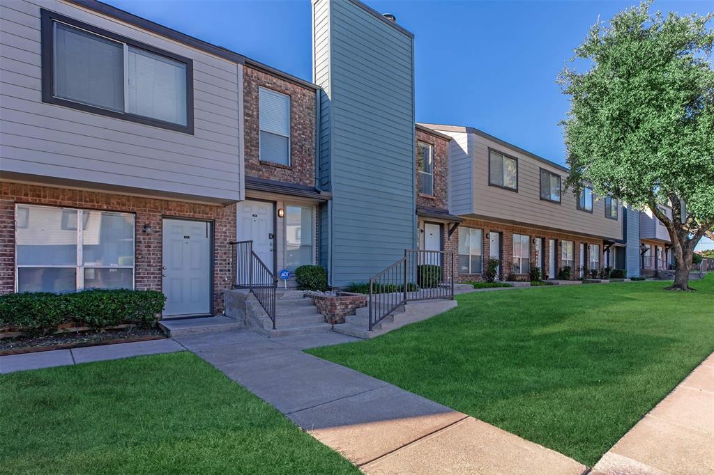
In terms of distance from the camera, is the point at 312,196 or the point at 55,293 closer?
the point at 55,293

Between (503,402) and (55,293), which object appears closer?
(503,402)

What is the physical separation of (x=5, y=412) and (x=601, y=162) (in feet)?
43.6

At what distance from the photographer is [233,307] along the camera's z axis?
7980mm

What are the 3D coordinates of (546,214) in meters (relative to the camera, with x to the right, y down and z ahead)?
(8.11, -1.00, 16.55)

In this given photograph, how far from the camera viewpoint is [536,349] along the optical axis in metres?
5.33

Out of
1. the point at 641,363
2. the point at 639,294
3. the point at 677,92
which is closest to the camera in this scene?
the point at 641,363

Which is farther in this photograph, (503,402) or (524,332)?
(524,332)

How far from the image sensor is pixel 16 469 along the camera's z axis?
8.00 feet

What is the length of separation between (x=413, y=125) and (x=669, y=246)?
33143mm

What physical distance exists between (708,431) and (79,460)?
15.1 feet

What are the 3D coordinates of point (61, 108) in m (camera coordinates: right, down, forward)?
(-4.61, -2.00, 6.01)

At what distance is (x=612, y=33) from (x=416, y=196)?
23.9ft

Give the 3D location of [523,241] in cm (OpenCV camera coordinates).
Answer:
(740, 17, 1711)

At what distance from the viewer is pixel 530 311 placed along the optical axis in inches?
312

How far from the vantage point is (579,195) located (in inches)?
643

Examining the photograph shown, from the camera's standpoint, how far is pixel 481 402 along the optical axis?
355cm

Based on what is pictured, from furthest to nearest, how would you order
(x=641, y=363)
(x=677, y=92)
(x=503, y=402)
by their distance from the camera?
1. (x=677, y=92)
2. (x=641, y=363)
3. (x=503, y=402)

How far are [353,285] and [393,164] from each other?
376 cm

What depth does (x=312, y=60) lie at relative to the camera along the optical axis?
10508 mm

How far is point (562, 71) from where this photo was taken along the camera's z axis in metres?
12.7

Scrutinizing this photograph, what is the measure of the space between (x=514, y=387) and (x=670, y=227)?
1320 centimetres

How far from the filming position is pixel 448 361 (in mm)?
4953
